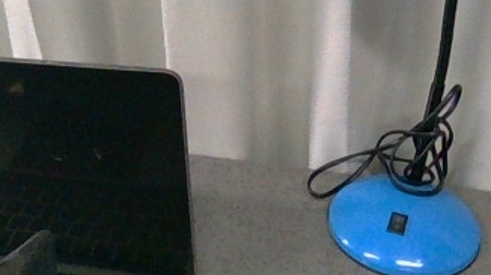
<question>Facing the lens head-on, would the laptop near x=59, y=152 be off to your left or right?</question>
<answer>right</answer>
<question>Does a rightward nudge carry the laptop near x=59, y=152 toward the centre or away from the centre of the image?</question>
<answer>toward the centre</answer>
